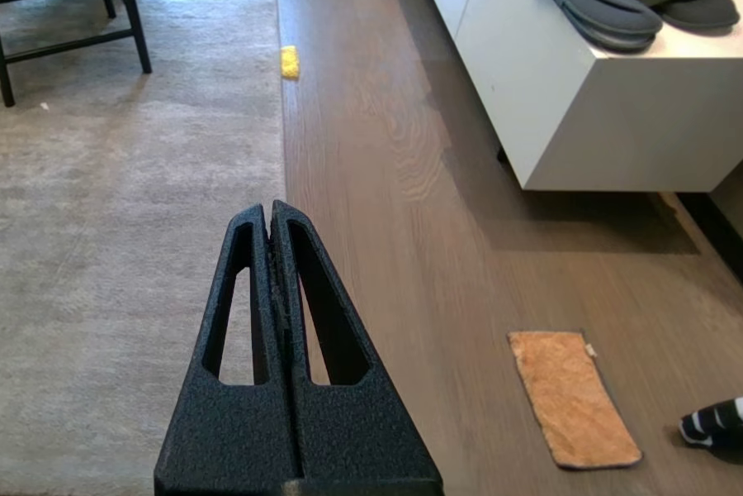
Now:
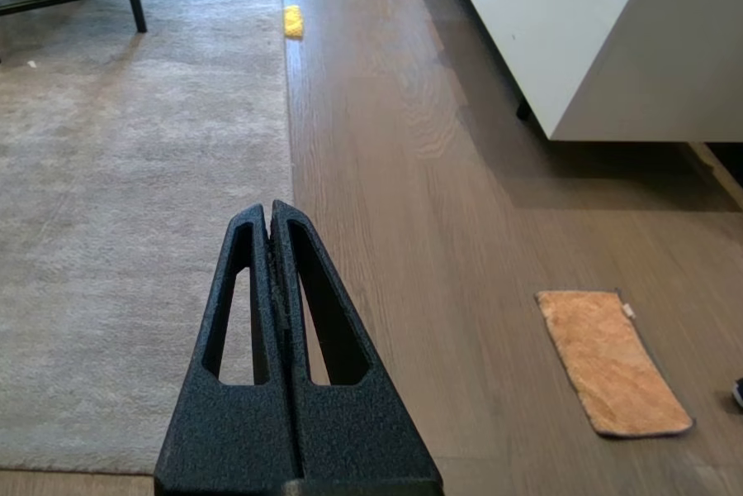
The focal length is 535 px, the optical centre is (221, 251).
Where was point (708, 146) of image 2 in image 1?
[672, 192]
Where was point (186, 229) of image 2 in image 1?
[189, 271]
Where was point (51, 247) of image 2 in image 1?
[66, 288]
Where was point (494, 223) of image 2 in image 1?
[472, 265]
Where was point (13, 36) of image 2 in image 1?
[26, 77]
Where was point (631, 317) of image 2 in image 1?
[592, 356]
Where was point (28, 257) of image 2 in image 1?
[45, 298]
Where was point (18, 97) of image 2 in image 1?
[32, 139]
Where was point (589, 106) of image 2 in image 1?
[558, 161]
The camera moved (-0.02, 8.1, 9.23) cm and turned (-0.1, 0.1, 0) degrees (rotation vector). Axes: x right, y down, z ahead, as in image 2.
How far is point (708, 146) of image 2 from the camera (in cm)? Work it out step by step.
In image 1: (672, 192)
Lens distortion: too large to triangulate
Estimated depth ≈ 113.8 cm
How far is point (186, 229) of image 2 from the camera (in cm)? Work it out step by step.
In image 1: (189, 271)
Lens distortion: small
Without the rotation = (189, 271) rotated by (0.1, -0.1, 0) degrees = (188, 270)
Disparity in y = 270 - 229 = 41 px
Pixels from centre = 270 - 251 = 19 px
Depth = (focal length * move down - pixels from centre * move ahead) / disparity = (535 * 8.1 - 19 * 9.23) / 41 = (4333.5 - 175.37) / 41 = 4158.13 / 41 = 101.4 cm
